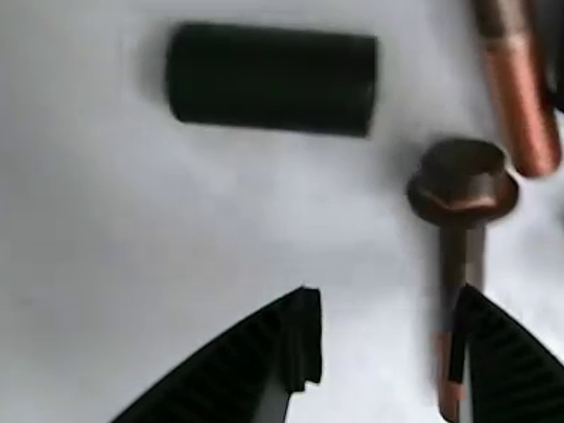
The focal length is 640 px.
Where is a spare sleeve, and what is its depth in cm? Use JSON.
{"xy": [274, 80], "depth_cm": 11.6}
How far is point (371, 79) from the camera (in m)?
0.11
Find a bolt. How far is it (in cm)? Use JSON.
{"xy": [462, 220], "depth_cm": 12.6}
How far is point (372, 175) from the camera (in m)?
0.13
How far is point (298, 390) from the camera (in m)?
0.12
